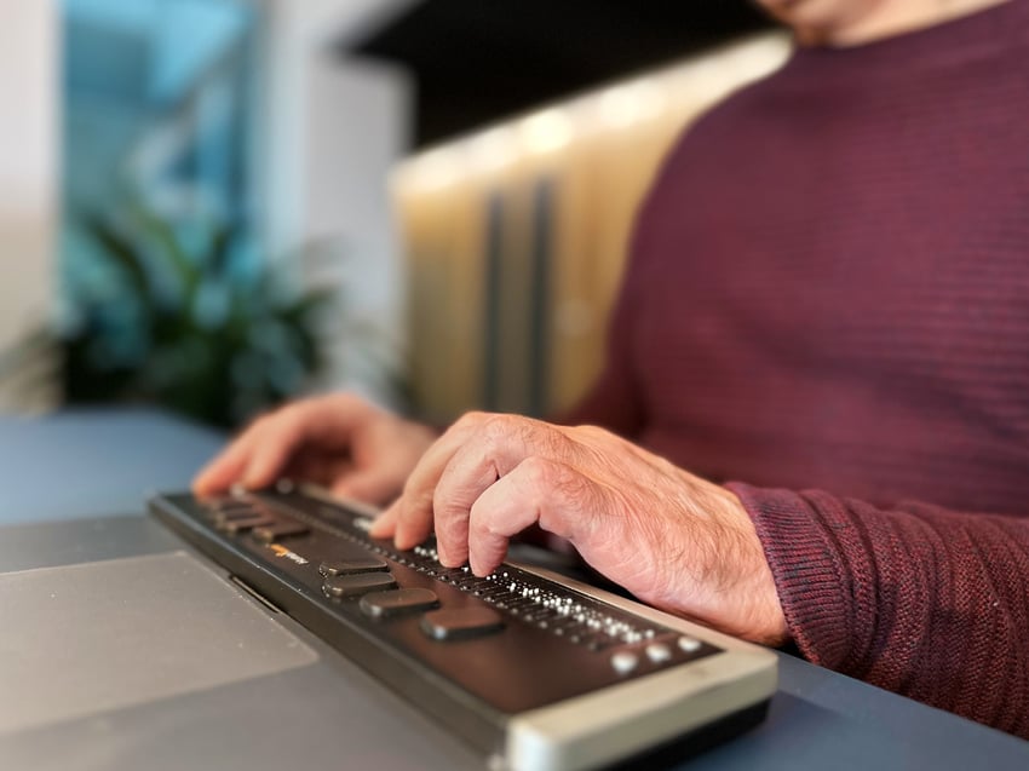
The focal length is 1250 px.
From where the picture was taken, the sweater cuff is about 46.1 cm away.
The distance from the camera to the braille display device is 41.8 cm.
From the viewpoint of this photo, the surface at (952, 600) is 46.7 cm away.
Between the braille display device seen at (484, 637) and the sweater cuff seen at (803, 571), the distance is 12.5 cm.
